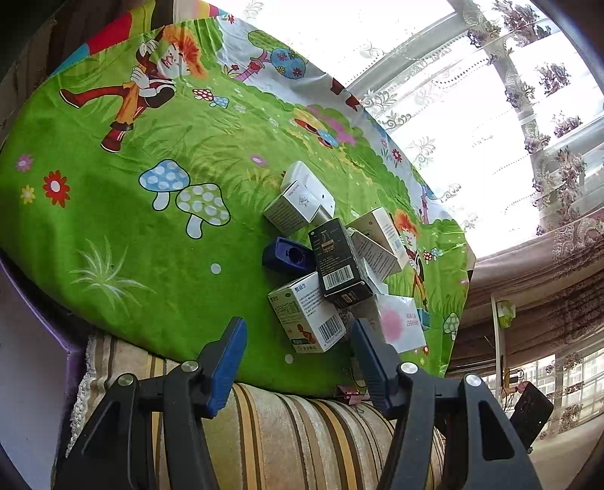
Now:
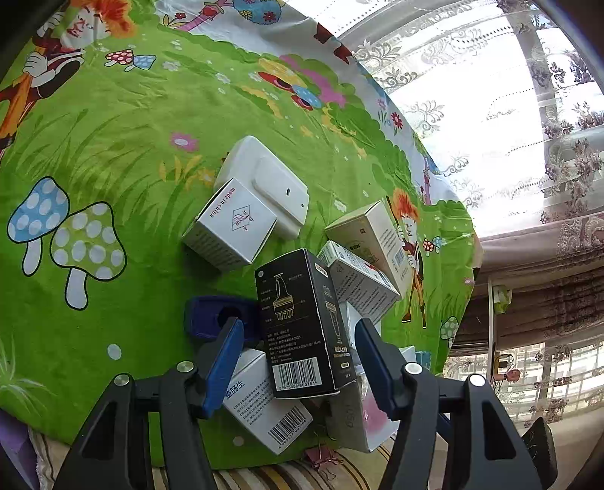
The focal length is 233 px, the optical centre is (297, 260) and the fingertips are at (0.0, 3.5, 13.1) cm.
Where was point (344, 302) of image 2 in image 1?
[362, 258]
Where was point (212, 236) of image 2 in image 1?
[289, 205]
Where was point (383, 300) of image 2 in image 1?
[387, 262]
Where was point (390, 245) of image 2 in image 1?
[390, 234]
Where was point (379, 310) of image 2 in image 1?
[384, 269]
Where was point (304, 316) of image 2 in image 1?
[341, 247]
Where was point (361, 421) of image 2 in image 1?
[381, 329]
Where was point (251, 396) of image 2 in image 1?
[309, 296]
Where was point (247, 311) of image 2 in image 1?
[304, 253]
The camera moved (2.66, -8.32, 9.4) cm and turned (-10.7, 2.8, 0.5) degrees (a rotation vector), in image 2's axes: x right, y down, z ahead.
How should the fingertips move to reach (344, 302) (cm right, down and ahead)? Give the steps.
Match in image 1: (362, 258)
Lens distortion: small
Corrected for the turn = (362, 258) rotated by (10.7, -2.8, -0.5) degrees = (351, 214)
Disparity in y = 214 - 302 = -88 px
Pixels from centre = 214 - 260 = -46 px
Depth = (focal length * move down - pixels from centre * move ahead) / disparity = (233 * (-8.32) - (-46) * 9.4) / (-88) = (-1938.56 - (-432.4)) / (-88) = -1506.16 / (-88) = 17.1 cm
Right of the camera = (x - centre x) * depth / focal length = (344 - 297) * 17.1 / 233 = 3.4 cm
Down from the camera = (y - centre y) * depth / focal length = (302 - 260) * 17.1 / 233 = 3.1 cm
Offset = (right, down, depth) - fingertips = (3.4, 3.1, 17.1) - (0.0, 3.5, 13.1) = (3.4, -0.4, 4.0) cm
If I closed now, would that point be between the fingertips? no
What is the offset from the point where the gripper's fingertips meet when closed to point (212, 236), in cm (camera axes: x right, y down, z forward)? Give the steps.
Match in image 1: (289, 205)
Lens distortion: small
Corrected for the turn = (289, 205) rotated by (10.7, -2.8, -0.5) degrees = (276, 156)
Disparity in y = 156 - 236 = -80 px
Pixels from centre = 156 - 260 = -104 px
Depth = (focal length * move down - pixels from centre * move ahead) / disparity = (233 * (-8.32) - (-104) * 9.4) / (-80) = (-1938.56 - (-977.6)) / (-80) = -960.96 / (-80) = 12.0 cm
Right of the camera: about -4.6 cm
Down from the camera: about -1.3 cm
Offset = (right, down, depth) - fingertips = (-4.6, -1.3, 12.0) - (0.0, 3.5, 13.1) = (-4.6, -4.8, -1.1) cm
If I closed now, would that point be between the fingertips? no
